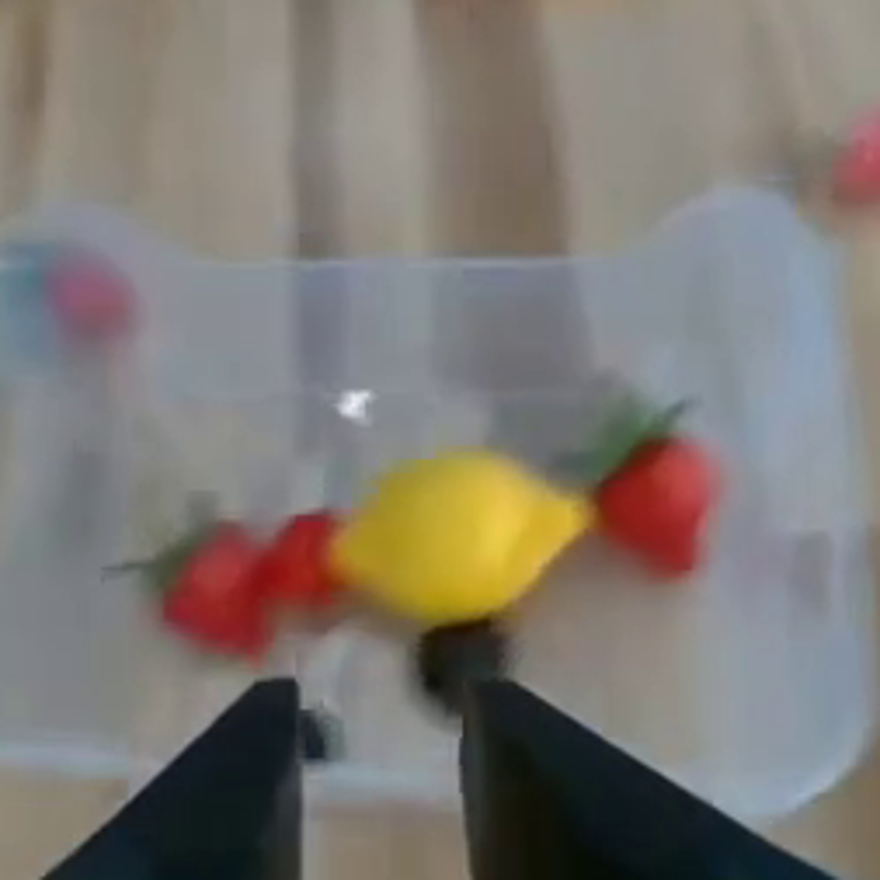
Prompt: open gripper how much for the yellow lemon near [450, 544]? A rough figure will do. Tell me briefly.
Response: Close to 49mm.

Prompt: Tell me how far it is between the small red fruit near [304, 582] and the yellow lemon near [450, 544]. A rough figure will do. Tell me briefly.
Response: Straight line: 43mm.

